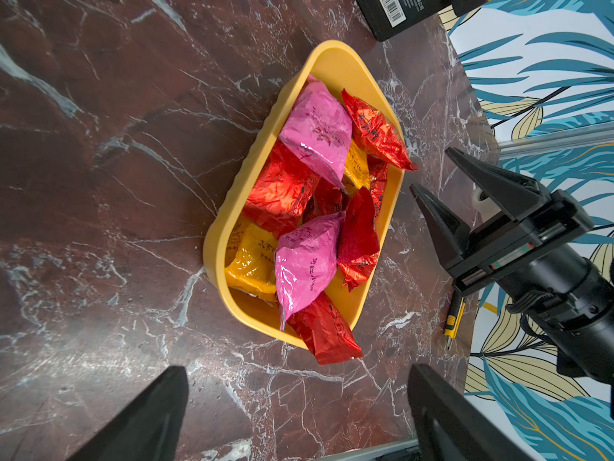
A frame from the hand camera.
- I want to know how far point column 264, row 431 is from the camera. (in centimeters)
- 26.8 centimeters
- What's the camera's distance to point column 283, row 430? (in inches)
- 11.2 inches
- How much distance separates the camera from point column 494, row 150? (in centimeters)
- 73.4 centimeters
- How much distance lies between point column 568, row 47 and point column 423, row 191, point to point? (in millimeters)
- 566 millimeters
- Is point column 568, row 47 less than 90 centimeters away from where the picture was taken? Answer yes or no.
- yes
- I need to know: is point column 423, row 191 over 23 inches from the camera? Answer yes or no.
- no
